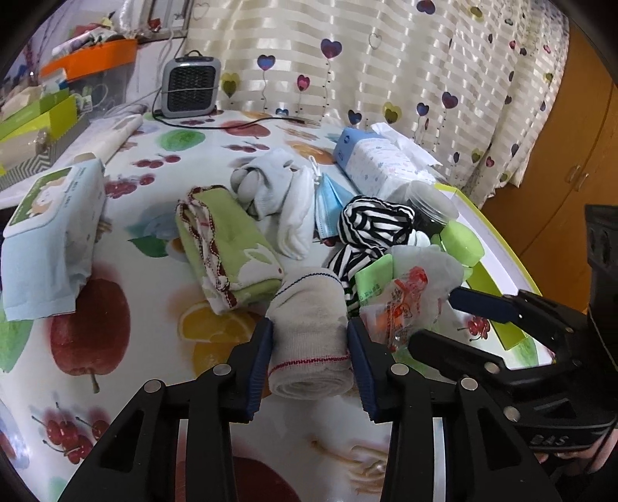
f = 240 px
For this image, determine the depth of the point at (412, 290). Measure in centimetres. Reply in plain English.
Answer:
It's about 15 centimeters away.
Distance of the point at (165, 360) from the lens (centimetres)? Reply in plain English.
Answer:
I'd estimate 12 centimeters.
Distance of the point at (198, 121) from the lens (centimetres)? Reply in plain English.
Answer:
Estimated at 37 centimeters.
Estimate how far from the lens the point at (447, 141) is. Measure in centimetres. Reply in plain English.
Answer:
Its depth is about 72 centimeters.
